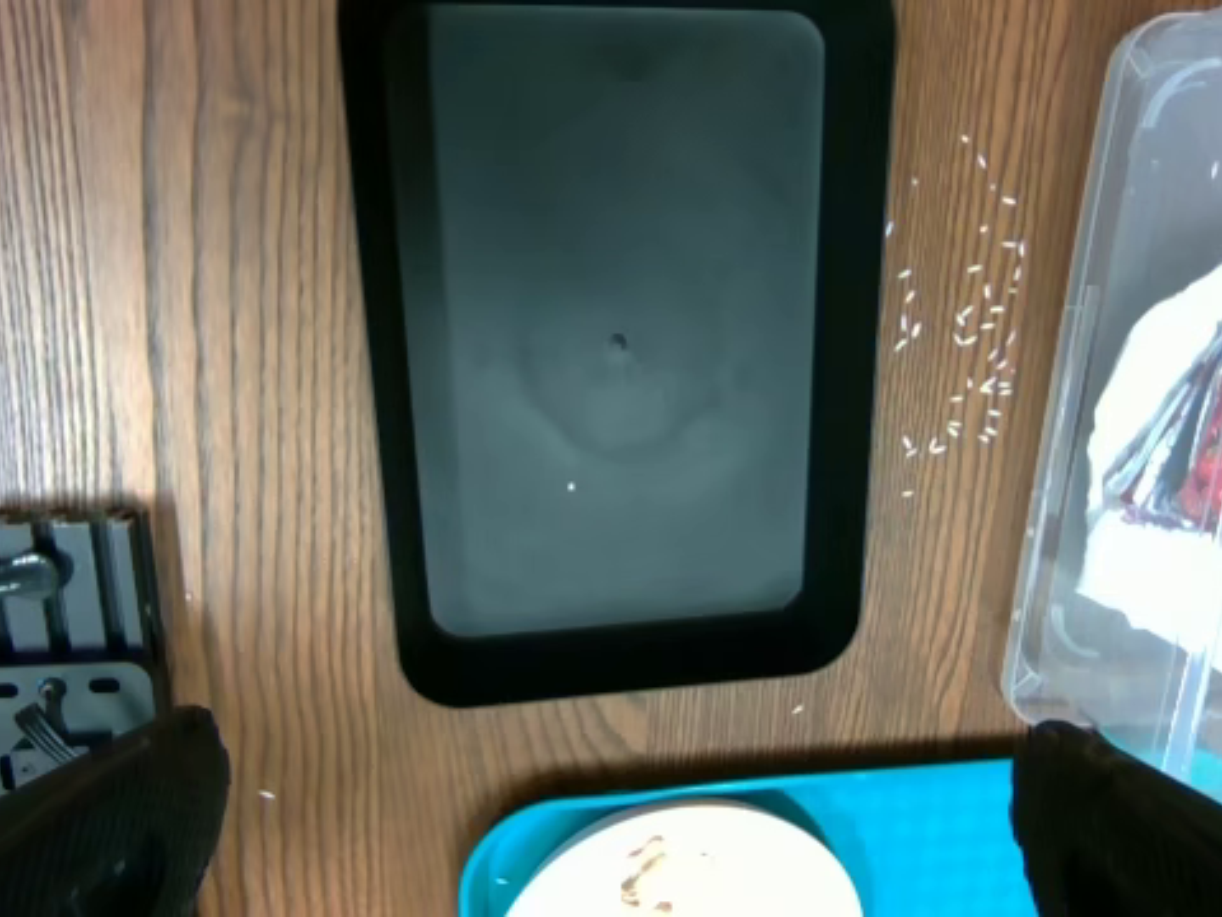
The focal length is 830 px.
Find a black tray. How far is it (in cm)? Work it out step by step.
Pixel: (617, 156)
Endpoints: (370, 352), (874, 352)
Apparent span = 874 - 370 = 504 px
Real span ≈ 20.7 cm
Distance = focal length * real span / apparent span = 830 * 20.7 / 504 = 34.1 cm
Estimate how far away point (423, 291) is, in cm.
31.6
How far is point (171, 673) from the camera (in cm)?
34.0
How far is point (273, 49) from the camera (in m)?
0.29
